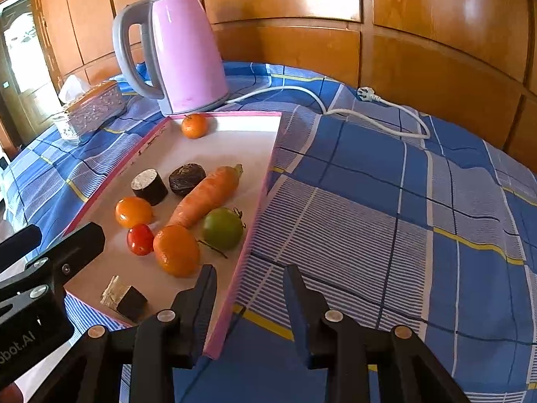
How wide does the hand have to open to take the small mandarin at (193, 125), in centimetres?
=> approximately 3.9 centimetres
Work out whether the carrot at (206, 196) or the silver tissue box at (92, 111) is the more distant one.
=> the silver tissue box
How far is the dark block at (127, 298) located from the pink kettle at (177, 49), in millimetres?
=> approximately 364 millimetres
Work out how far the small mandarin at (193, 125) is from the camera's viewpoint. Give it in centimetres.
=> approximately 31.4 centimetres
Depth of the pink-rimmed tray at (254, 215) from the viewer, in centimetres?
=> approximately 18.1 centimetres
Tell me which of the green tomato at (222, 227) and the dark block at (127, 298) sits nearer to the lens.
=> the dark block
